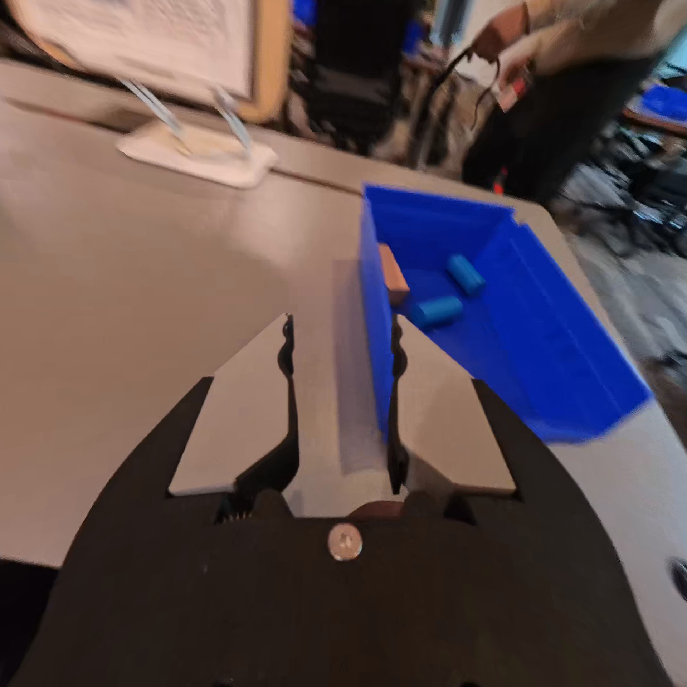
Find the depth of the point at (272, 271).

39 cm

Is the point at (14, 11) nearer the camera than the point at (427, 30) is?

yes

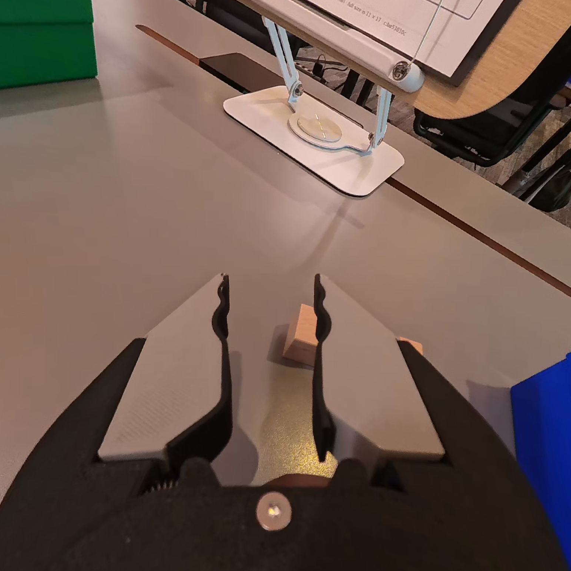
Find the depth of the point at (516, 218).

44 cm

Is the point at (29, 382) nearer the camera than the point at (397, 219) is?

yes

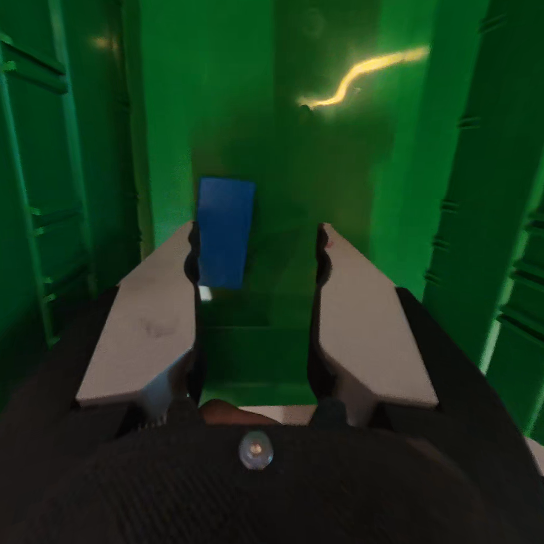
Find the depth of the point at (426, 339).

8 cm

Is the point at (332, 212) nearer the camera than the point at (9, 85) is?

no

